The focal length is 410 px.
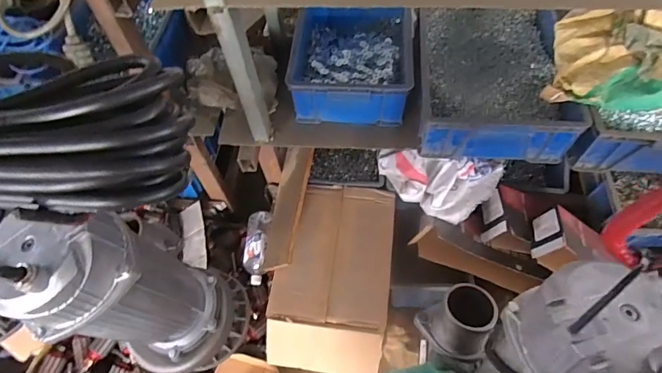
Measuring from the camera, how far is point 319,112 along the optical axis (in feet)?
3.536

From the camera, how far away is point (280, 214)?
1.221 meters

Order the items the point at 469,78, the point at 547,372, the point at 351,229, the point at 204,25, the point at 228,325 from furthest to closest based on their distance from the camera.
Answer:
the point at 351,229 > the point at 469,78 > the point at 204,25 > the point at 228,325 > the point at 547,372

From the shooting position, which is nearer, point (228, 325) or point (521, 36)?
point (228, 325)

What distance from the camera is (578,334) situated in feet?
1.023

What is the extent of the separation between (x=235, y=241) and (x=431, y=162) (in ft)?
2.468

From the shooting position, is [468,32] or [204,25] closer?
[204,25]

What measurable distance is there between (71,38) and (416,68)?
72.0cm

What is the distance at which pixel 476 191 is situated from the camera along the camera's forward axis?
126.0 cm

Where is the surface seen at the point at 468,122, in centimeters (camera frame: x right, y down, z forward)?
(31.7, -14.6, 95.4)

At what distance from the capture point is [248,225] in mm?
1357

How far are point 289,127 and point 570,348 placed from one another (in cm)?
89.3

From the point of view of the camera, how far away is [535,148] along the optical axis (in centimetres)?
95.1

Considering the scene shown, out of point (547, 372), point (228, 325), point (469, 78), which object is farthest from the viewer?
point (469, 78)

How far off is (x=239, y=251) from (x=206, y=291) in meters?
0.725

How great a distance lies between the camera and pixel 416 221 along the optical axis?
1275mm

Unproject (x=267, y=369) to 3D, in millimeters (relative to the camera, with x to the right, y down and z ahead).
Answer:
(-203, 583, 1324)

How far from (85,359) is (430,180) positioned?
3.623 feet

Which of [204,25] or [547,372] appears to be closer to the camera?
[547,372]

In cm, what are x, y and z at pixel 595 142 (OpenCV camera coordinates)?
(57.2, -9.6, 89.6)

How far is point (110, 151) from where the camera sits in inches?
7.85

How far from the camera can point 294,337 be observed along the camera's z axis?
1119mm

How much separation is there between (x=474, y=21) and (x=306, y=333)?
3.289ft
